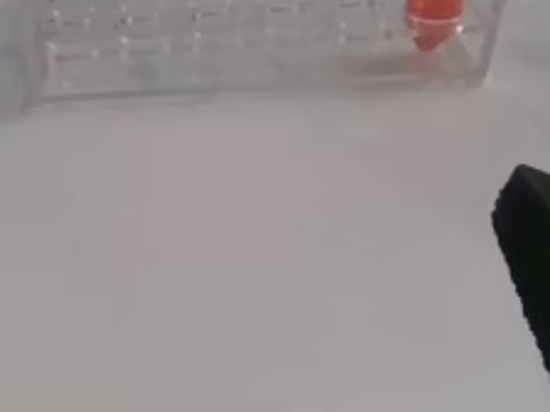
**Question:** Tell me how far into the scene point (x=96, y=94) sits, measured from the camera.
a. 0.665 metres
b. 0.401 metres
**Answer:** b

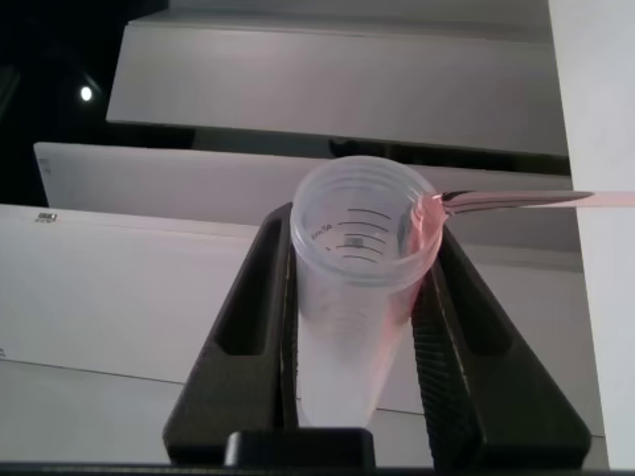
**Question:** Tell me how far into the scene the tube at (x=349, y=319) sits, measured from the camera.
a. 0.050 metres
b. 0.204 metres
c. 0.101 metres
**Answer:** c

